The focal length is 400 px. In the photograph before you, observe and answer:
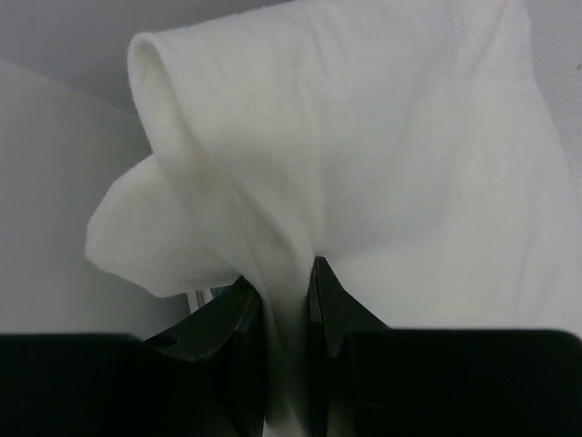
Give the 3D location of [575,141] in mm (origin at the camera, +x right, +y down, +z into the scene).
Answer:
(195, -53, 267)

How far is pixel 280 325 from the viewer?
11.2cm

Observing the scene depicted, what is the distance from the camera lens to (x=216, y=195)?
134 mm

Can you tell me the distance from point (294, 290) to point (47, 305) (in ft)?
0.856

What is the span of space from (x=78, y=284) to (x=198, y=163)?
254 mm

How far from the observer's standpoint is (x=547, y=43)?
0.899 feet

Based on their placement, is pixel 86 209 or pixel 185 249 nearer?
pixel 185 249

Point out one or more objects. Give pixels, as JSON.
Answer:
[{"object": "white shirt", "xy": [386, 124]}]

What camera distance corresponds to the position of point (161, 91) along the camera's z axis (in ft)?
0.420

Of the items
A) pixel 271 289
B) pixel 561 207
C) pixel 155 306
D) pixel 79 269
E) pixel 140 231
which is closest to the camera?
pixel 271 289

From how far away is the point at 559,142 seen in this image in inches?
10.46

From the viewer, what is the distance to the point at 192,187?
0.133 metres

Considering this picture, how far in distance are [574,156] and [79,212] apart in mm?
386

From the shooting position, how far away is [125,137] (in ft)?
1.384

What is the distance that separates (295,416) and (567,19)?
31.5 centimetres

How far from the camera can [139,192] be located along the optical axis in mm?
136

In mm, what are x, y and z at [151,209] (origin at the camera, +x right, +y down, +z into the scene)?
(-48, -3, 139)

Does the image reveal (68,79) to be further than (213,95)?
Yes
